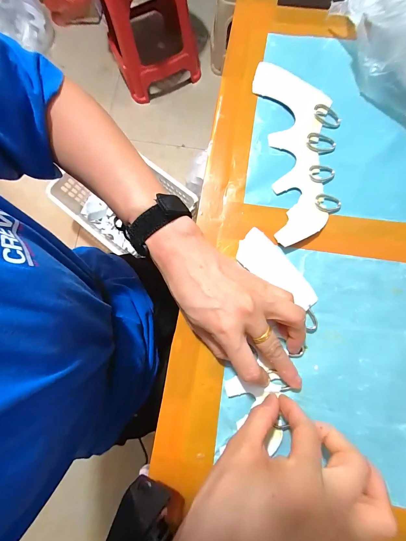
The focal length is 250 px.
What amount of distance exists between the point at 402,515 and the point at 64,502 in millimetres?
1144

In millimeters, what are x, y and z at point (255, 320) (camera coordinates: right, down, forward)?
(43, 41, 202)

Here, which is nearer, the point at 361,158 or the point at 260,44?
the point at 361,158

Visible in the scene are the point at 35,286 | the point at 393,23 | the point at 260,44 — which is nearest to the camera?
the point at 35,286

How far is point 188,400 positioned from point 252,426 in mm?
70

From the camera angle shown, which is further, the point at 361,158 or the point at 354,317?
the point at 361,158

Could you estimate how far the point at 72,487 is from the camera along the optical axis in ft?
2.945

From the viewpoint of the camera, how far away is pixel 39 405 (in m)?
0.178

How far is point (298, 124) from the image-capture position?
0.276m

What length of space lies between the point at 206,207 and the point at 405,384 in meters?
0.261

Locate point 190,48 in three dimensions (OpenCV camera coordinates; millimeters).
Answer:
(-53, -913, 1011)

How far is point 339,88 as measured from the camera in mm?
292

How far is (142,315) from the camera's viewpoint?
0.413 metres

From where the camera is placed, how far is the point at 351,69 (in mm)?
288

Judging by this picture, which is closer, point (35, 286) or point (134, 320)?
point (35, 286)

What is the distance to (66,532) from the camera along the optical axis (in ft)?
2.838

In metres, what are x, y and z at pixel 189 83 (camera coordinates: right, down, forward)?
(-0.062, -0.881, 1.156)

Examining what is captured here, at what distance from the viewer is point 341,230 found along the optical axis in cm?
26.0

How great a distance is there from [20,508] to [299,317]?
0.832 feet

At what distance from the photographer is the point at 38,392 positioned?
17.7cm

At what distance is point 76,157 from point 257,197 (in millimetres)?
184

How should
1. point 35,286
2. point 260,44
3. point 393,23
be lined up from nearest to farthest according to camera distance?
point 35,286
point 393,23
point 260,44

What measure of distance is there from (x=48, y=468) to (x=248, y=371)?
0.583 ft
